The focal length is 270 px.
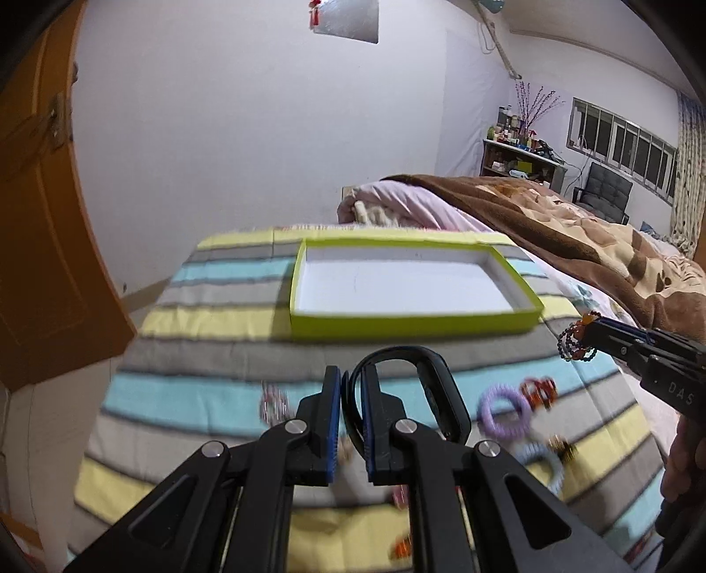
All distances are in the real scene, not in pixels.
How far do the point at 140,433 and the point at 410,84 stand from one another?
1.856 meters

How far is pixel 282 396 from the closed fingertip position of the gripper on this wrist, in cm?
9.7

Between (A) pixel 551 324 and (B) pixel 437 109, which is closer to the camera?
(A) pixel 551 324

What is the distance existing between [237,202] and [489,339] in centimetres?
119.8

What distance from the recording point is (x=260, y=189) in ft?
3.777

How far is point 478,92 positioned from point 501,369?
2.361 m

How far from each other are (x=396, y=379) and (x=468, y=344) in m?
0.089

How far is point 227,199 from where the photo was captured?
108.1 centimetres

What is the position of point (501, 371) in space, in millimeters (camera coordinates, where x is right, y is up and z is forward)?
(147, -66, 226)

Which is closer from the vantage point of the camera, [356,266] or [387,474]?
[387,474]

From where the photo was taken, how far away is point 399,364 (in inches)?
9.18

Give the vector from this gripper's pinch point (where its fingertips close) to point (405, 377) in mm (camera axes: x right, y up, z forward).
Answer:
(49, -29, 92)

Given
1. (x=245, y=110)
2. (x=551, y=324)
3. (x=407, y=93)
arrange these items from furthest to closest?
(x=407, y=93) > (x=245, y=110) > (x=551, y=324)

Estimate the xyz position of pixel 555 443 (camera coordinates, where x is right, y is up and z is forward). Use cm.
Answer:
(17.7, -12.1, 15.7)

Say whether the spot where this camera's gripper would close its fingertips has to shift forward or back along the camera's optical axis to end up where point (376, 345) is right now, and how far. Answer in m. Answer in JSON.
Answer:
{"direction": "forward", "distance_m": 0.119}

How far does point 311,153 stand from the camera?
3.895 feet

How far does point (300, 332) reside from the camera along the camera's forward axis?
0.244 m

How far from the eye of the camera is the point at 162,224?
952mm

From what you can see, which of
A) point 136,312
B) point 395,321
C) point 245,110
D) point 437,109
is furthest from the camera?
point 437,109

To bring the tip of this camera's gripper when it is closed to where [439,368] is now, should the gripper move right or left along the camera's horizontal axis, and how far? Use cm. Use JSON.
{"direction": "right", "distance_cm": 4.1}

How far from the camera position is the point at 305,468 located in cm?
6.1

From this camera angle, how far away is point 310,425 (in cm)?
7.6

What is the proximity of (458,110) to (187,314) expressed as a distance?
85.18 inches

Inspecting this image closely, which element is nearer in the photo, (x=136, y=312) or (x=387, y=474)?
(x=387, y=474)

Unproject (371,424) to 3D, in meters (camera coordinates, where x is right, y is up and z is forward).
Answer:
(0.007, -0.037, 0.077)

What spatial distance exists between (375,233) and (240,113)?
968 millimetres

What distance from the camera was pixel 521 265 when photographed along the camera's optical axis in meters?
0.382
